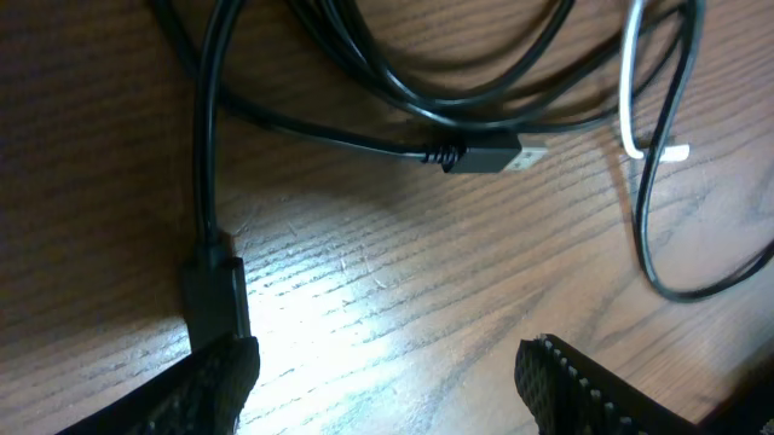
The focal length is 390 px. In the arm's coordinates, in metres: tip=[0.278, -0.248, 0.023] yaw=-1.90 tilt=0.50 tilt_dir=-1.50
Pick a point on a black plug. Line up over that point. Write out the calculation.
Black plug: at (215, 313)
Spot straight below the gripper: (338, 298)
Gap right in the picture ≈ -0.035 m
Gap up in the picture ≈ 0.005 m (measured parallel to the ground, though from here the point appears below the landing spot)
Picture right, in the arm's axes = (cos(yaw), sin(yaw)) = (cos(-1.90), sin(-1.90)) = (-0.323, -0.946)
Picture up, in the arm's axes = (-sin(yaw), cos(yaw)) = (0.946, -0.323)
Move = gap right × picture right + gap up × picture up = -0.035 × (-0.323, -0.946) + 0.005 × (0.946, -0.323) = (0.016, 0.031) m
Target = tip + move = (0.278, -0.248) + (0.016, 0.031) = (0.294, -0.217) m
Length of the move = √(0.016² + 0.031²) = 0.035 m
Lined up to begin with (within 0.02 m)? 0.035 ≥ 0.02, so no
